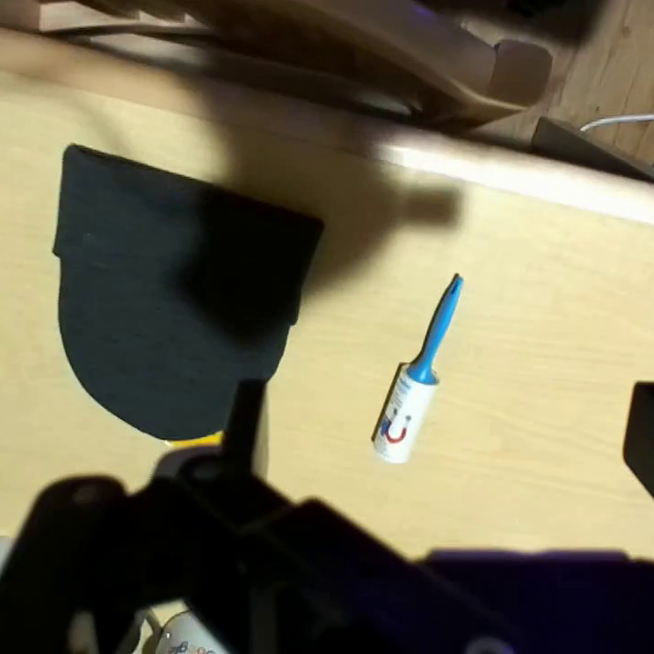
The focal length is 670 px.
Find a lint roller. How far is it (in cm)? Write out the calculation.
Pixel: (413, 387)
Edges: (386, 459), (457, 275)
Size in pixels = √((457 − 386)² + (459 − 275)²) = 197 px
Physical size ≈ 16.1 cm
Distance from the camera = focal length × physical size / size in pixels = 670 × 16.1 / 197 = 54.8 cm
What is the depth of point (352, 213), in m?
0.500
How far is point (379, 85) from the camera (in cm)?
51.4
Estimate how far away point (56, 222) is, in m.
0.500
